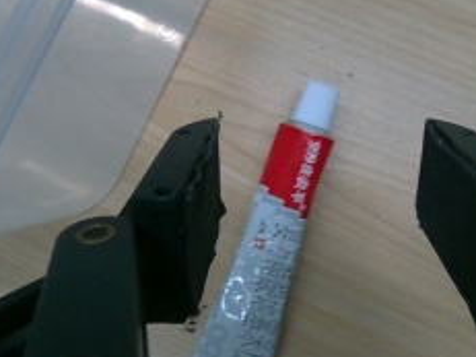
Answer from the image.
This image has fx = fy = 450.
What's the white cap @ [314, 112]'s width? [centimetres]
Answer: 1.2 cm.
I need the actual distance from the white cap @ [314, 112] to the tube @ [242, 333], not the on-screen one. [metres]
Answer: 0.082 m.
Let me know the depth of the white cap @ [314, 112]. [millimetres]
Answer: 166 mm.
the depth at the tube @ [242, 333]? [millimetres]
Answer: 155 mm.
